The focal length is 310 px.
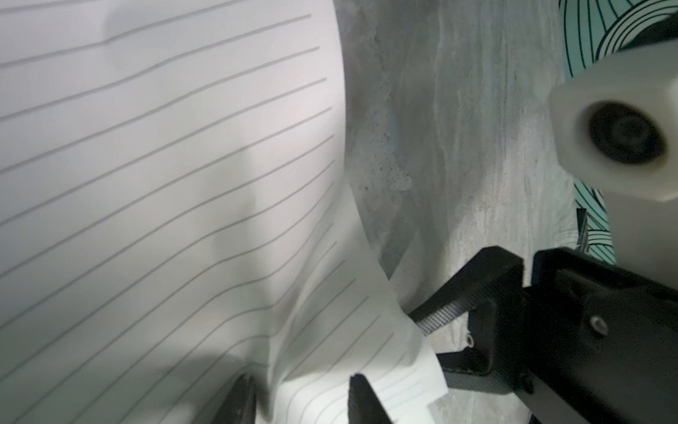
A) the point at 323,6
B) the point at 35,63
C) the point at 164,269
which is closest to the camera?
the point at 35,63

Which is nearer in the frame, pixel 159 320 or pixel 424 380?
pixel 159 320

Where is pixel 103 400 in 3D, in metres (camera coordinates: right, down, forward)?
(-0.057, 0.043, 0.067)

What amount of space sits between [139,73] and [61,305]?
0.052 metres

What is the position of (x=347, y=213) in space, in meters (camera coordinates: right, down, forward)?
(0.002, 0.001, 0.126)

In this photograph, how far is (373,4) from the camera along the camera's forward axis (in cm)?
13.2

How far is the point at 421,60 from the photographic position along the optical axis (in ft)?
0.535

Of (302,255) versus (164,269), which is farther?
(302,255)

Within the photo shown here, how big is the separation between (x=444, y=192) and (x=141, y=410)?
170mm

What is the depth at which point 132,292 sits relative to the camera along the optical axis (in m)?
0.070

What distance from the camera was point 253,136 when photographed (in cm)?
8.8

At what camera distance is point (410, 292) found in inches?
6.56

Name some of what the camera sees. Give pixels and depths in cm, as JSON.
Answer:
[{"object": "white lined page", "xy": [102, 144], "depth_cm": 6.2}]

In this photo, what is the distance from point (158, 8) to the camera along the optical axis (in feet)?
0.224

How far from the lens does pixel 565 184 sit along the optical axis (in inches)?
16.93

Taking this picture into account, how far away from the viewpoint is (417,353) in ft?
0.445

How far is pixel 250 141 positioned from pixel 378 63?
0.077 m

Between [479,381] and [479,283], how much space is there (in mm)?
47
